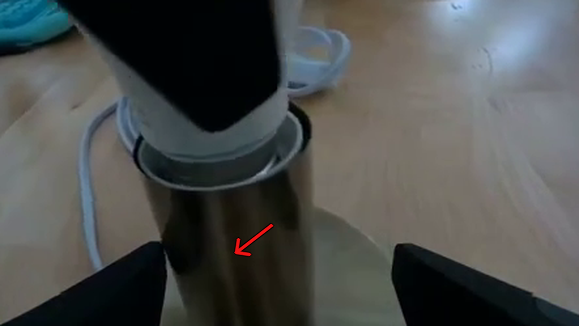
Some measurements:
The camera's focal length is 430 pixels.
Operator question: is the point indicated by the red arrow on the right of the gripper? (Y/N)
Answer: N
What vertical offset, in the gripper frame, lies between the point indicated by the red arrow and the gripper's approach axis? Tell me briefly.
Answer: Around 0.010 metres up, I think.
